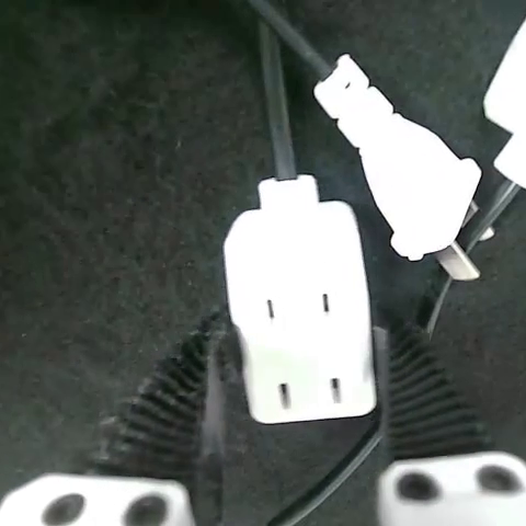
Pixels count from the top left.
Is the white outlet socket more than 0.5 inches in width? (yes/no)
yes
Length of the white outlet socket (longest side)?
roughly 2.1 inches
From the camera, how far is the white outlet socket?
roughly 4.1 inches
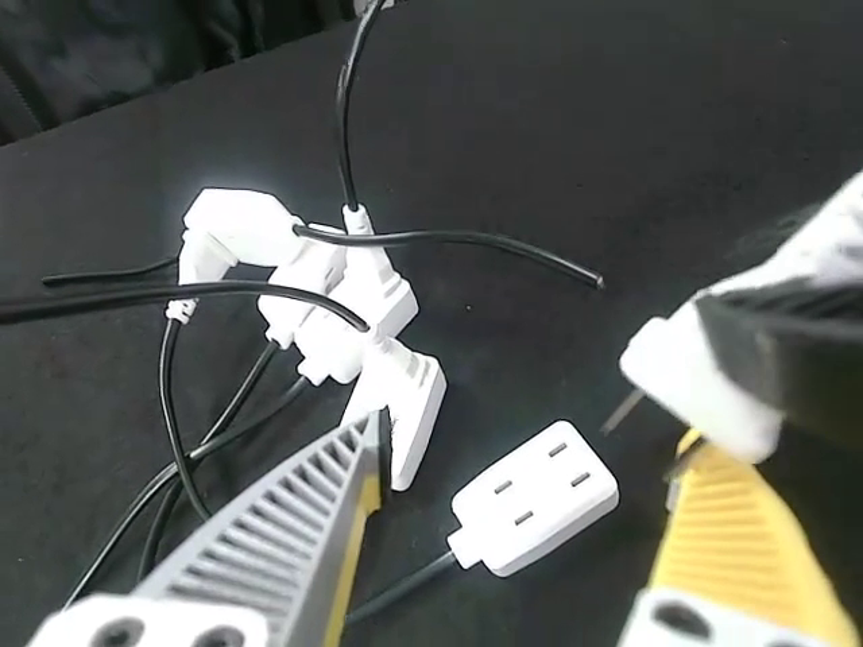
Length of the outlet socket (longest side)?
roughly 2.3 inches
From the camera, how far is the outlet socket?
roughly 7.9 inches
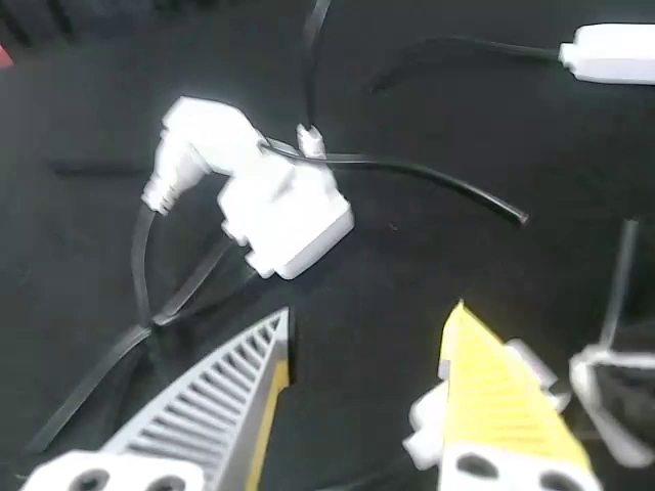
From the camera, how far is the white plug?
roughly 9.6 inches
